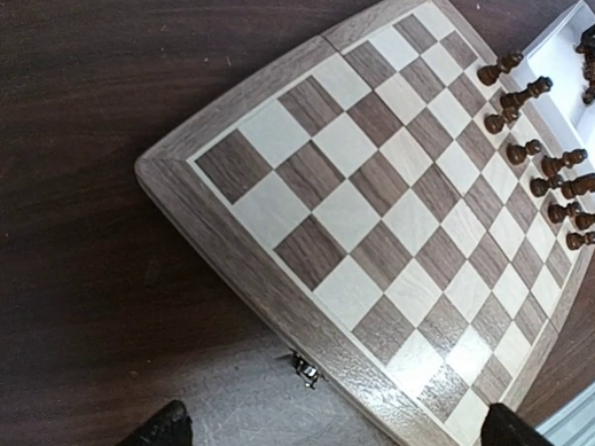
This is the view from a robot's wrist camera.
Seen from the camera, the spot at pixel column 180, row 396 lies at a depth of 0.192 meters.
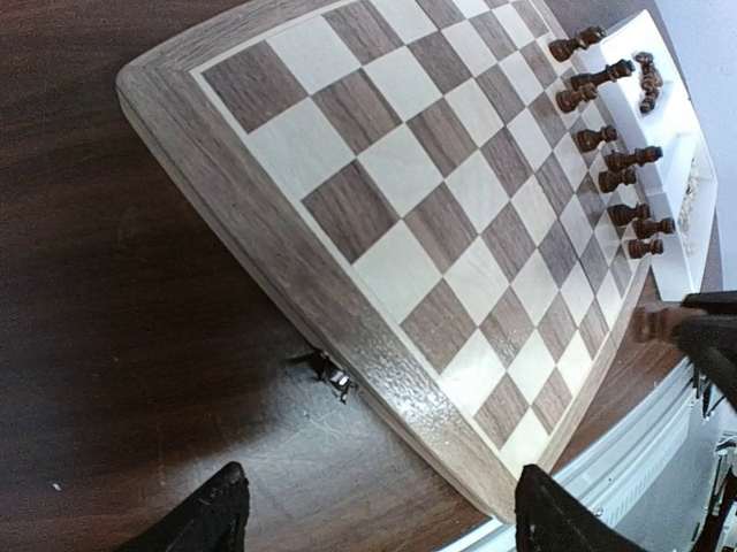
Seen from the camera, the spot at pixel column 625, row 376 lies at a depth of 0.299 meters.
